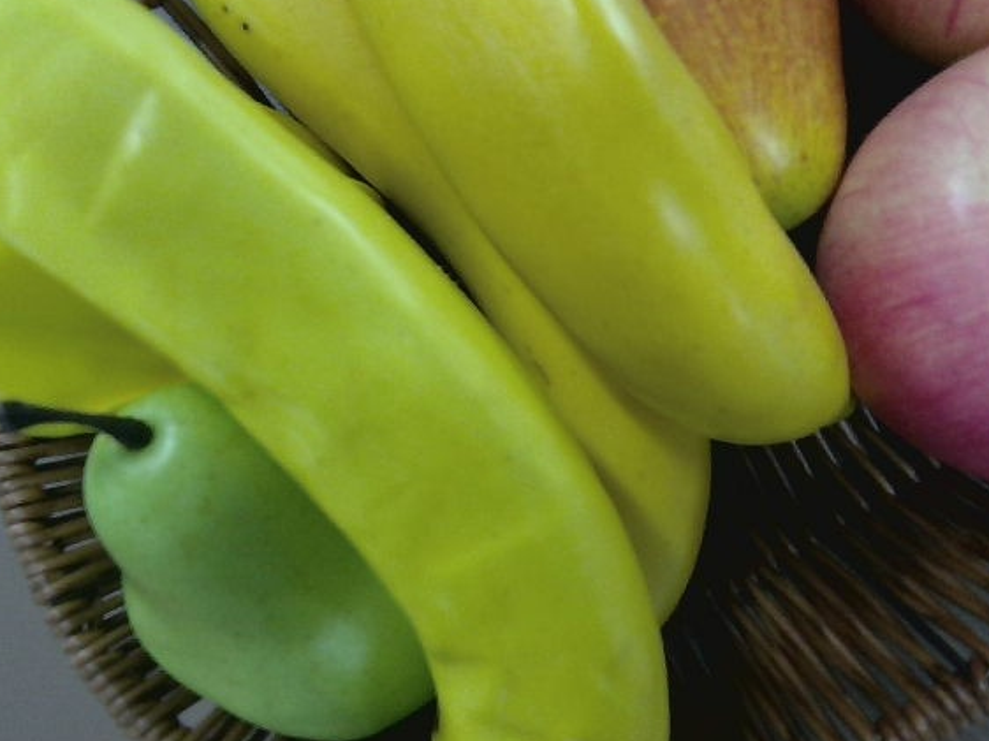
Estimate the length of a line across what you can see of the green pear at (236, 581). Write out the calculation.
Real span: about 7.1 cm
Endpoints: (108, 421), (360, 736)
Span in pixels = sqrt((360 - 108)^2 + (736 - 421)^2) = 403 px
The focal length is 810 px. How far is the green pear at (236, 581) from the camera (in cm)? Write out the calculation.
Depth = focal length * real span / span in pixels = 810 * 7.1 / 403 = 14.3 cm
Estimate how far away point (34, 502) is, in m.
0.185
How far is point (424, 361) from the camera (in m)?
0.113
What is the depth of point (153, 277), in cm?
11.2
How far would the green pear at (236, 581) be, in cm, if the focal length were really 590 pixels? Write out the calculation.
Depth = focal length * real span / span in pixels = 590 * 7.1 / 403 = 10.4 cm
